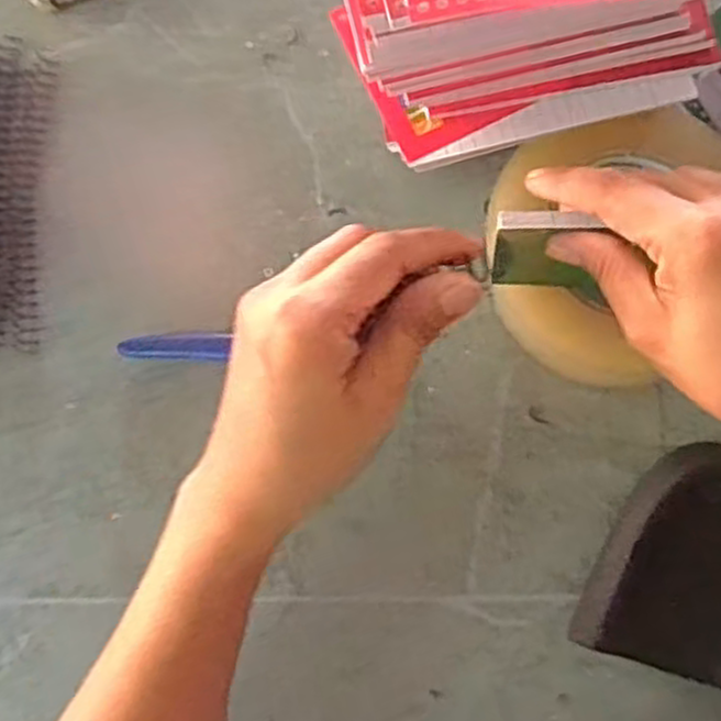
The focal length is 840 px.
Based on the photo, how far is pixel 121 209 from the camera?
0.46 m

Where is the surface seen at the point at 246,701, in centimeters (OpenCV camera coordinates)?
(-5.1, 16.3, 42.1)

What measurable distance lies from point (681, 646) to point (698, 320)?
7.11 inches

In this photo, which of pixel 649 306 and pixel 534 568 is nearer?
pixel 649 306

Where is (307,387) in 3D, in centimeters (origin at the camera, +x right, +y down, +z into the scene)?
(-1.5, 0.9, 27.9)

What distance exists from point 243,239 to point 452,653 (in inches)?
9.16

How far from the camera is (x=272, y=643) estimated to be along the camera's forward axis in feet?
1.38

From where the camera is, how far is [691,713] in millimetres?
385

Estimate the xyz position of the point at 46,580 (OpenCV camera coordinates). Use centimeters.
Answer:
(-14.6, 10.6, 44.2)

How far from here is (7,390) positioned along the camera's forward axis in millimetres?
458

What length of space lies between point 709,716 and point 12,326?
39.5 cm

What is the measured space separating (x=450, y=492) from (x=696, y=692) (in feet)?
0.51

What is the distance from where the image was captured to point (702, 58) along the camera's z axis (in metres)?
0.34

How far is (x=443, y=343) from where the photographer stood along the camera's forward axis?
0.43 metres

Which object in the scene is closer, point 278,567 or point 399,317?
point 399,317

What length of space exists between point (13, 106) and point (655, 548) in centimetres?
39.9

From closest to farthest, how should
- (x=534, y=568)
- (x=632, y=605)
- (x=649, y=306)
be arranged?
(x=649, y=306) < (x=632, y=605) < (x=534, y=568)

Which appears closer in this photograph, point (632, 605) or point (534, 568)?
point (632, 605)

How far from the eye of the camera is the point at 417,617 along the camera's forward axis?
41.1 cm

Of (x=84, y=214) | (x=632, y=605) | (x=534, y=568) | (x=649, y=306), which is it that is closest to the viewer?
(x=649, y=306)

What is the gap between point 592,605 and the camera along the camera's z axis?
377 mm

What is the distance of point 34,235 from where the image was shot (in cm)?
46.7

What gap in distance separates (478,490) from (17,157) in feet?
0.97
